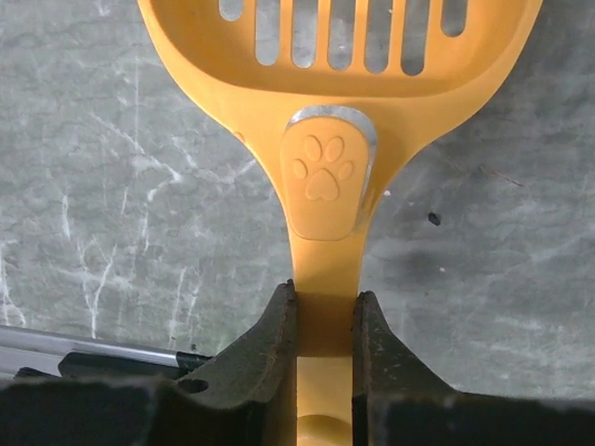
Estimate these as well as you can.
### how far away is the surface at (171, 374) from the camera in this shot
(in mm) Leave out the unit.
300

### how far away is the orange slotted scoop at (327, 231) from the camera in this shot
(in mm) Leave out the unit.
119

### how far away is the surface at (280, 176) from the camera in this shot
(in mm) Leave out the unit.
122

